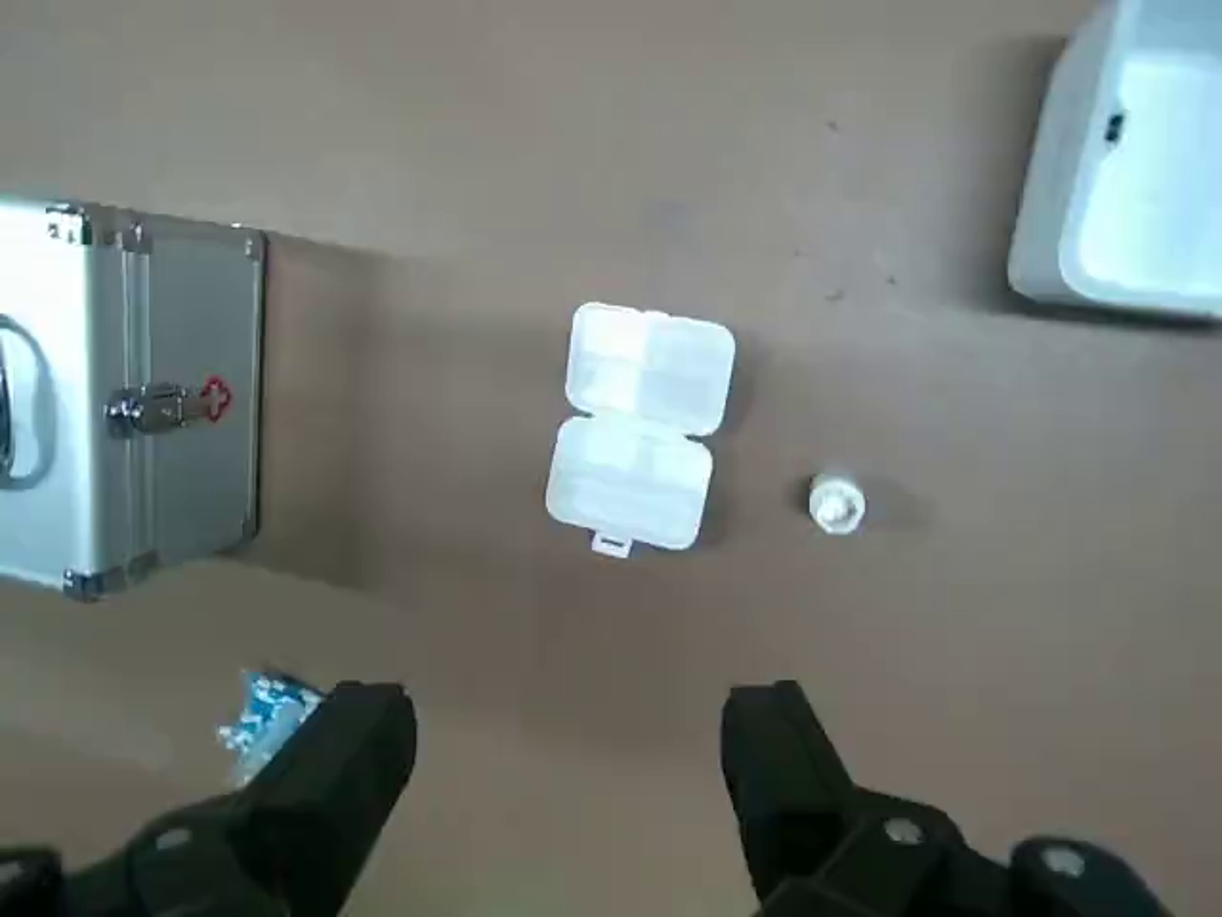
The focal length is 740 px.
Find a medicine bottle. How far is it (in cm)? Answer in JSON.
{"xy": [835, 501], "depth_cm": 45.4}
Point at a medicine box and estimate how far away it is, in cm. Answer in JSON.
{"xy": [640, 446], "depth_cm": 50.8}
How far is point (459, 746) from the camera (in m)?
0.609
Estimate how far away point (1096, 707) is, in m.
0.481
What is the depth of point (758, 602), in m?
0.524
